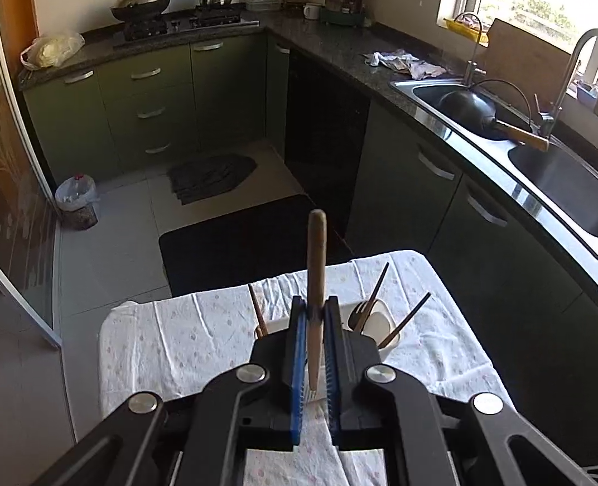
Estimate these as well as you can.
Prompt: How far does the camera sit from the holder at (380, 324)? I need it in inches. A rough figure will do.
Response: 14 in

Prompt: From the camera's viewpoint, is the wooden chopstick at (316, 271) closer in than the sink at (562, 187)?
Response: yes

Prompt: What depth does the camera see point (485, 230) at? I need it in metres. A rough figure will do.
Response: 0.74 m

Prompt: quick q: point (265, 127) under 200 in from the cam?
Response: yes

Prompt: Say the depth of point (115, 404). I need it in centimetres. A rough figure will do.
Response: 41 cm

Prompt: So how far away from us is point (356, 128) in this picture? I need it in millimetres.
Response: 1124 mm

